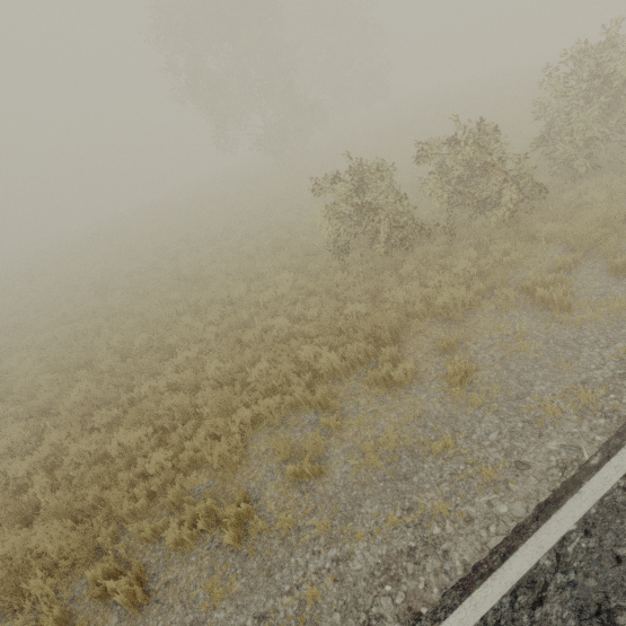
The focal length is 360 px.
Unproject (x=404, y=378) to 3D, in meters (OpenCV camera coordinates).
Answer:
(1.48, 1.06, 5.95)

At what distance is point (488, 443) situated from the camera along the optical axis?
481cm

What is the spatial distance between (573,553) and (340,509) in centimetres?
243

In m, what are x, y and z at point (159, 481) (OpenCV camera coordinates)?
(-2.52, 2.74, 5.95)

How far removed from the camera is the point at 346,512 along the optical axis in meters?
4.64

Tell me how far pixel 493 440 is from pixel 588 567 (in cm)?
159

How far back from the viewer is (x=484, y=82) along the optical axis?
33.3 m

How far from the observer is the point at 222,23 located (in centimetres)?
2368

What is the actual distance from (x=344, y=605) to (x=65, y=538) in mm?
4329

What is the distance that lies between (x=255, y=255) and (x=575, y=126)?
1062cm

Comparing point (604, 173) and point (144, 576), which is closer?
point (144, 576)

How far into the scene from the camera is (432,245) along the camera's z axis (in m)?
9.41

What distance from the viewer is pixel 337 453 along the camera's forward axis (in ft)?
17.7

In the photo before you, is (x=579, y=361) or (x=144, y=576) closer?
(x=144, y=576)

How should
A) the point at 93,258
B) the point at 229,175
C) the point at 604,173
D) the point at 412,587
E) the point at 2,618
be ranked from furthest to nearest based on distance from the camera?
the point at 229,175 > the point at 93,258 > the point at 604,173 > the point at 2,618 > the point at 412,587

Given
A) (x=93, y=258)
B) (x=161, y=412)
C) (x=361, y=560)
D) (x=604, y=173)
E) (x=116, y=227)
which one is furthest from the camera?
(x=116, y=227)

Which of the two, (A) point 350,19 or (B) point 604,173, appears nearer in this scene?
(B) point 604,173

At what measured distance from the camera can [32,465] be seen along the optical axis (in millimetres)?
7174

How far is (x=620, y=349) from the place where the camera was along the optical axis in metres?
5.29

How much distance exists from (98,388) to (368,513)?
7.61 meters

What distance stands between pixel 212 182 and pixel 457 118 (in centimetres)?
3155

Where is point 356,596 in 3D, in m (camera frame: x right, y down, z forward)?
(0.45, 2.95, 3.88)
